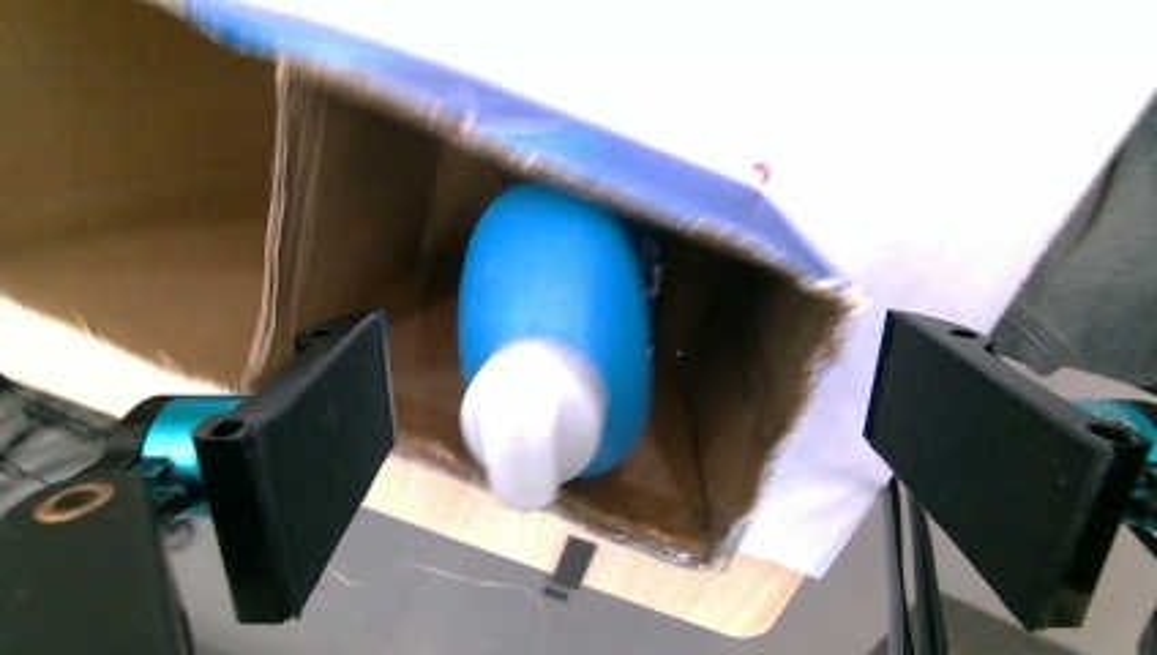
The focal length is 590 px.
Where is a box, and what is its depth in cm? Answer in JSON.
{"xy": [749, 309], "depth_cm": 23.6}
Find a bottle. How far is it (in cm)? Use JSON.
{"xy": [552, 293], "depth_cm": 14.8}
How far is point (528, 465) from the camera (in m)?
0.129
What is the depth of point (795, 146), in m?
0.284
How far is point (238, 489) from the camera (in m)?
0.067
